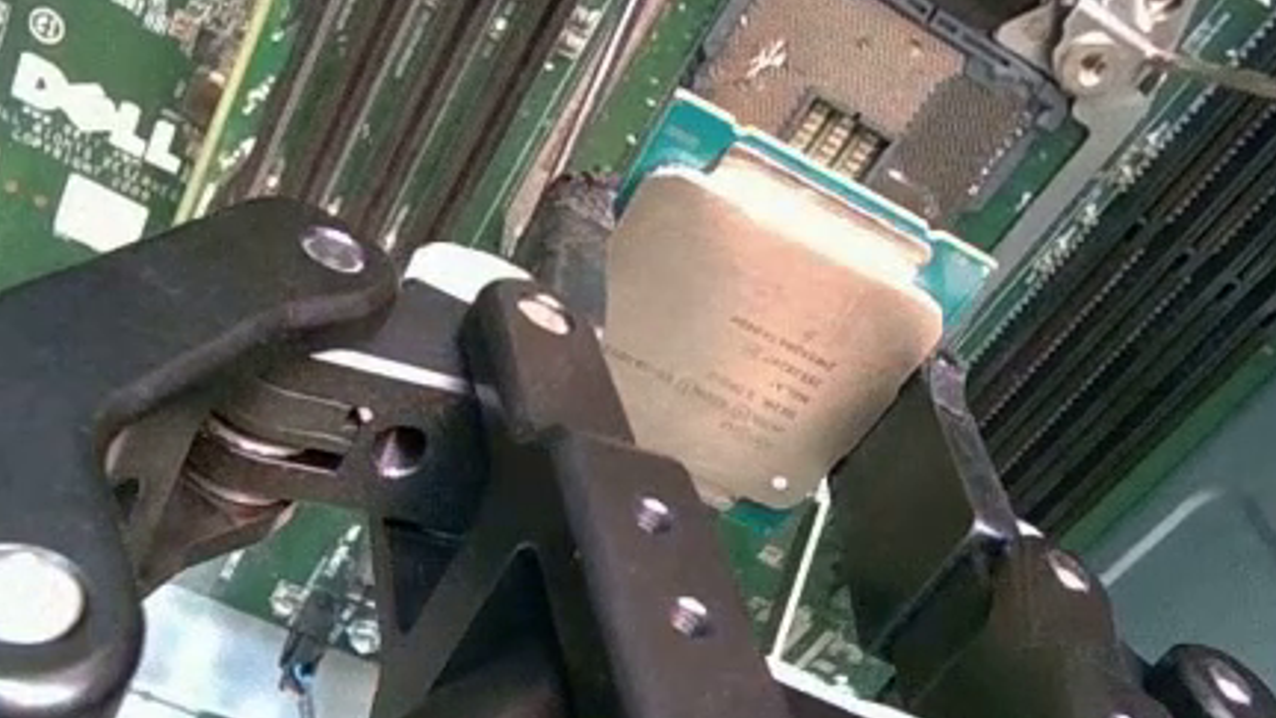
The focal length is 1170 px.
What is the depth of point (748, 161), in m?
0.138
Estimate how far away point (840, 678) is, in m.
0.251
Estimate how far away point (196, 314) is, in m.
0.087
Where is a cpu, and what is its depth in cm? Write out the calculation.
Pixel: (775, 326)
Opposite edges: (608, 243), (892, 400)
Apparent size = √((892 − 608)² + (400 − 243)²) = 325 px
Actual size ≈ 4.2 cm
Distance from the camera = focal length × actual size / apparent size = 1170 × 4.2 / 325 = 15.1 cm
